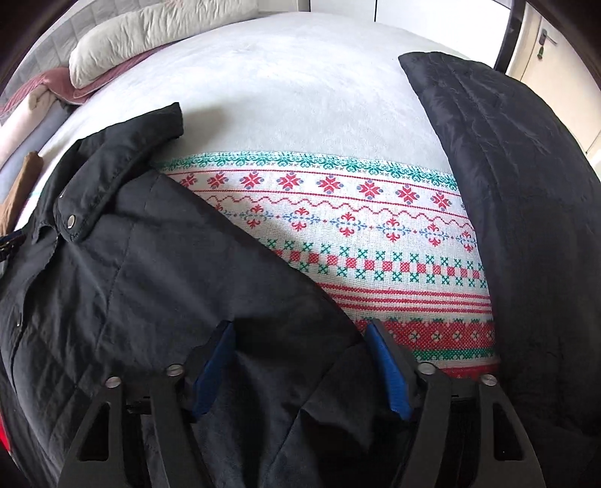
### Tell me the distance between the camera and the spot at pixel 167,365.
0.103 m.

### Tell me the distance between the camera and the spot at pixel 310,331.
0.107 m.

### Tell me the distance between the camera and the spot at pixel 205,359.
0.077 m.

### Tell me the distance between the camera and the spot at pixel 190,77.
0.282 m.

